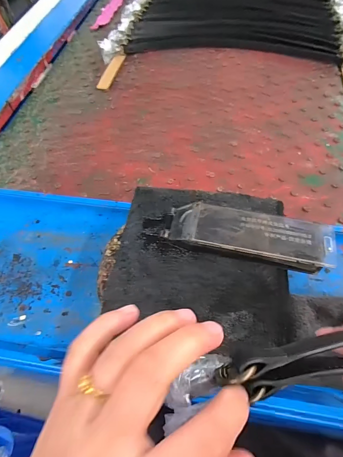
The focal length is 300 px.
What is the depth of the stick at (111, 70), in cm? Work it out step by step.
Edge pixels: (120, 54), (100, 90)
Actual size ≈ 8.3 cm
Apparent size = sqrt((120 - 100)^2 + (90 - 54)^2) = 41 px
Distance = focal length * actual size / apparent size = 300 * 8.3 / 41 = 60.7 cm
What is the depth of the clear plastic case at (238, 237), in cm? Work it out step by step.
Edge pixels: (170, 221), (336, 252)
Actual size ≈ 15.3 cm
Apparent size = sqrt((336 - 170)^2 + (252 - 221)^2) = 169 px
Distance = focal length * actual size / apparent size = 300 * 15.3 / 169 = 27.2 cm
